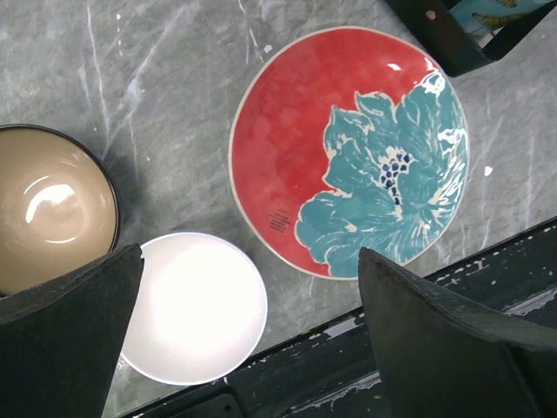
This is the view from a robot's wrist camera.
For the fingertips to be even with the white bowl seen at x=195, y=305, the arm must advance 63 millimetres.
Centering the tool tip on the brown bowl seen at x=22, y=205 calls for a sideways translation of 187 millimetres to the left.
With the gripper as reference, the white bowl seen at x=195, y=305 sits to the left.
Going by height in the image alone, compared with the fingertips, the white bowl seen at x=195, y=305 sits lower.
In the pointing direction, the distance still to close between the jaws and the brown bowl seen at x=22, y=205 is 109 millimetres.
